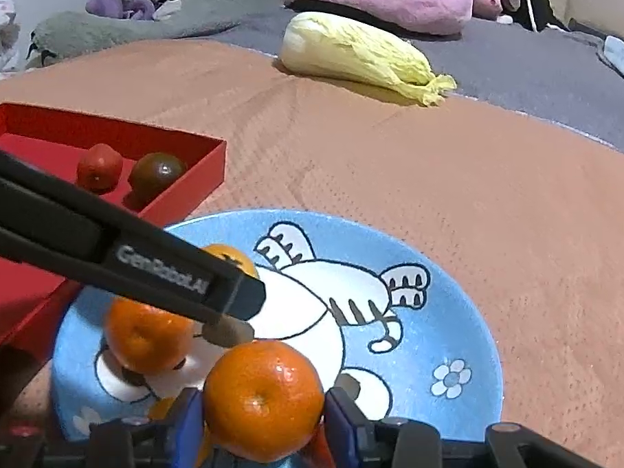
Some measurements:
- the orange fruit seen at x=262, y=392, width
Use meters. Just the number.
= 0.033
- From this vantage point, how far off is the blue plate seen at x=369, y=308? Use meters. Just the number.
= 0.275
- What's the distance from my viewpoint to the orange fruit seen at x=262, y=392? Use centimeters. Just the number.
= 13.4
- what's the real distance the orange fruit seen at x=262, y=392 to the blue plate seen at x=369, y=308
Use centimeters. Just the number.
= 15.4
